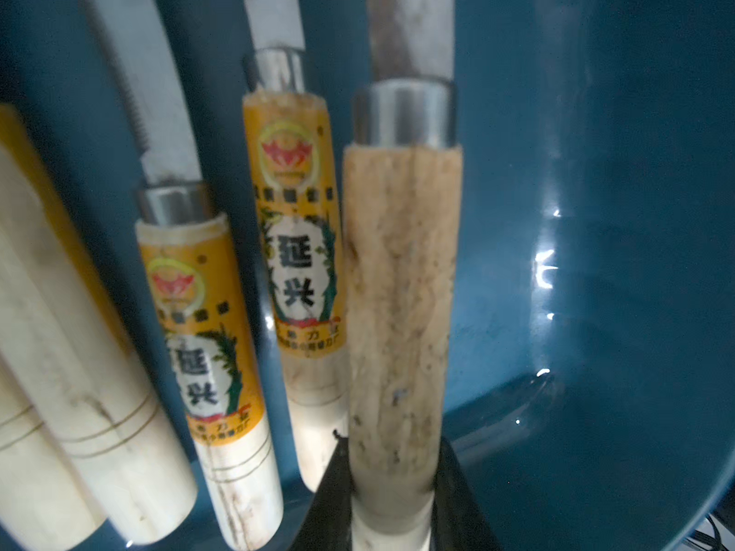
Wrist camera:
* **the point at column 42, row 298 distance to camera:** 8.1 cm
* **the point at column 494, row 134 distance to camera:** 10.7 cm
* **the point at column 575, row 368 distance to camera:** 14.5 cm
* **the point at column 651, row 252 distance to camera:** 9.8 cm
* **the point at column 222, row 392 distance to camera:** 9.8 cm
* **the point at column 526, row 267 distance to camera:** 13.1 cm
